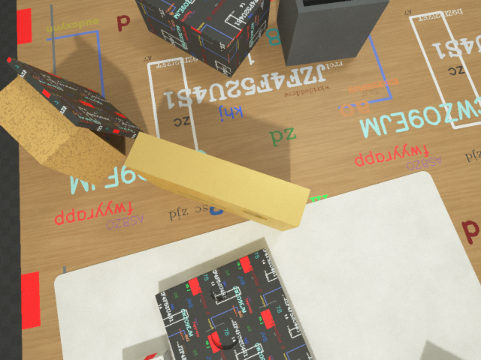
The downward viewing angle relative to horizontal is 77°.
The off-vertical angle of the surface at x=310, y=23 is 0°.
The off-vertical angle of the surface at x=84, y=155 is 0°.
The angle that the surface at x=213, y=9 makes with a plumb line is 90°.
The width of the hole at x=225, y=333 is 0.03 metres.
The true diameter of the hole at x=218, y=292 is 0.02 metres.
